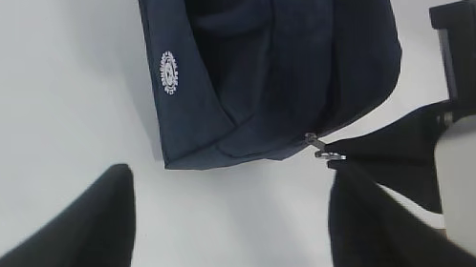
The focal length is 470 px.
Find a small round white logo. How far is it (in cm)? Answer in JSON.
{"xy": [168, 67], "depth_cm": 35.2}
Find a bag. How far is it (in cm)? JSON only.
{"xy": [293, 35], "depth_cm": 25.5}
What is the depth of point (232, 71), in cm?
29.0
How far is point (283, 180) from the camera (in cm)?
43.7
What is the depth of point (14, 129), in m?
0.374
